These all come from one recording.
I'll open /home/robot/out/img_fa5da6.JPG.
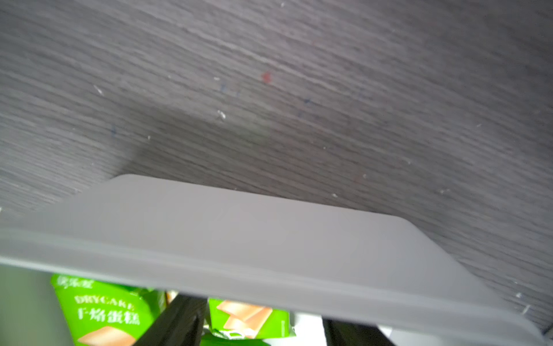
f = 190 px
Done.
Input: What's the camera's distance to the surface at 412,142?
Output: Its depth is about 92 mm.
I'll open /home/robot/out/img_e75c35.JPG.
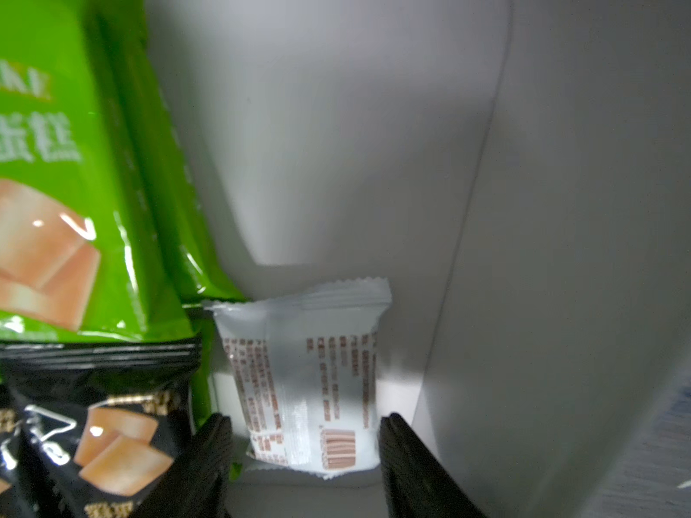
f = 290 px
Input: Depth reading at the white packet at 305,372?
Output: It's about 86 mm away.
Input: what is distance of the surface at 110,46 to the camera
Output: Looks like 53 mm.
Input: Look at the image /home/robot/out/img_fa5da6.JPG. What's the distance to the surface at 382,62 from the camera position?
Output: Close to 83 mm.
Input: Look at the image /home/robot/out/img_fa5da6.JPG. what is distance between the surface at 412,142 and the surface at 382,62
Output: The distance is about 37 mm.
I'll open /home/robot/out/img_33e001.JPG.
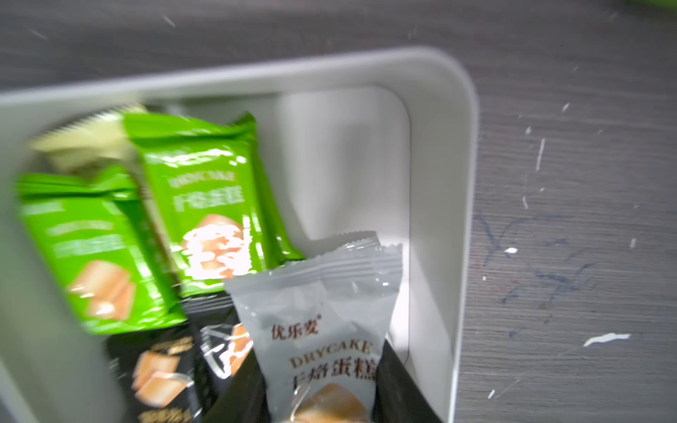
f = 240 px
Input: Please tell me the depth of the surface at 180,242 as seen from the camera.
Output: I'd say 104 mm.
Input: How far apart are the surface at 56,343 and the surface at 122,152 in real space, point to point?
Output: Approximately 88 mm.
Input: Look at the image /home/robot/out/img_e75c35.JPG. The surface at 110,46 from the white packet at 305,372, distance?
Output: They're about 86 mm apart.
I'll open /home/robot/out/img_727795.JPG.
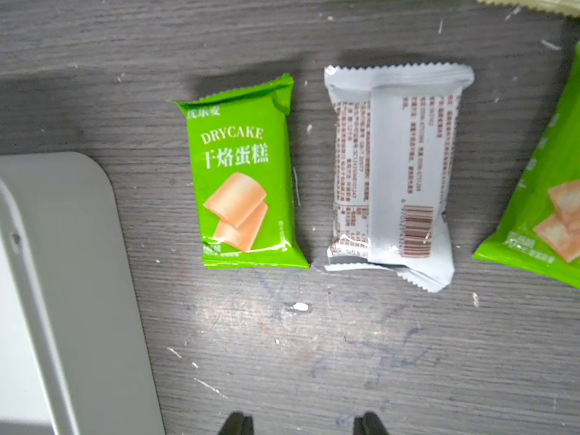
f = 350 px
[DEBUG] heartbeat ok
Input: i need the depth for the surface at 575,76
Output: 118 mm.
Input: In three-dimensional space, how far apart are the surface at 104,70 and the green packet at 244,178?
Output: Roughly 90 mm.
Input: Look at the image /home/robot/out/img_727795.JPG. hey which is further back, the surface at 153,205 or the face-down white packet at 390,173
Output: I think the surface at 153,205.
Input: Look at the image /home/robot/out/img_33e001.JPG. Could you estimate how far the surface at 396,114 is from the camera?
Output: About 126 mm.
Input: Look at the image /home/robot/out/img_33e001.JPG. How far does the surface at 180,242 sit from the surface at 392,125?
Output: Around 116 mm.
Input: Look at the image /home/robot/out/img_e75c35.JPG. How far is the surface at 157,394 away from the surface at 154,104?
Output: It comes to 69 mm.
